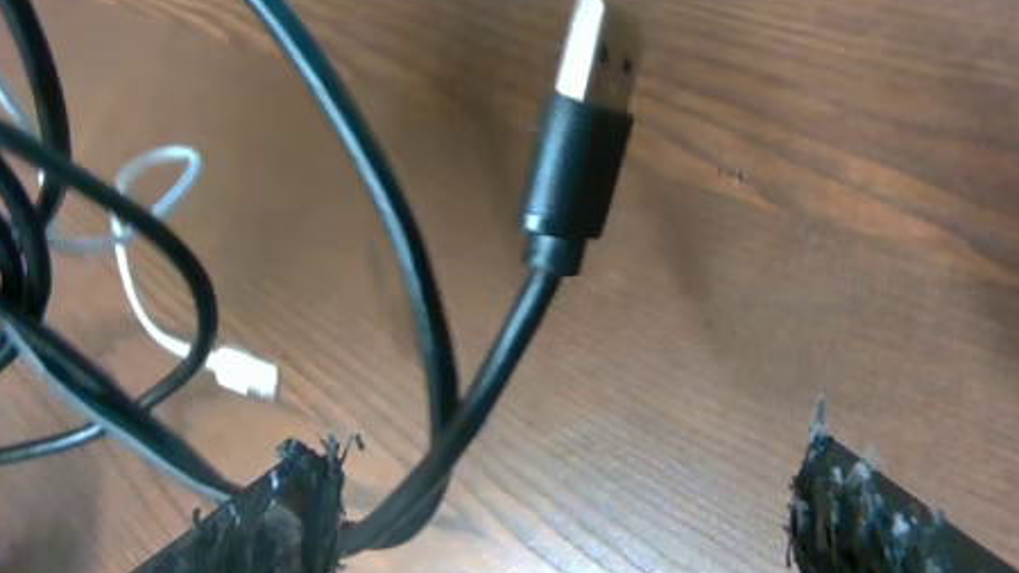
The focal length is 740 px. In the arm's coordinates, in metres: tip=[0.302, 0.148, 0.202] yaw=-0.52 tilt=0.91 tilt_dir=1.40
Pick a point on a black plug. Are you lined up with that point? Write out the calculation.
Black plug: pixel (587, 123)
Spot straight below the gripper: (777, 548)
Offset right in the image ~ -0.005 m
Offset up in the image ~ 0.078 m
Image right, in the arm's axes = (cos(yaw), sin(yaw)) = (cos(-0.52), sin(-0.52)) = (0.868, -0.497)
Image up, in the arm's axes = (-sin(yaw), cos(yaw)) = (0.497, 0.868)
Move = offset right * image right + offset up * image up = -0.005 * (0.868, -0.497) + 0.078 * (0.497, 0.868) = (0.034, 0.070) m
New position = tip + move = (0.302, 0.148) + (0.034, 0.070) = (0.336, 0.218) m
Length of the move = sqrt(0.034**2 + 0.070**2) = 0.078 m
Lined up (within 0.02 m)? 0.078 >= 0.02, so no
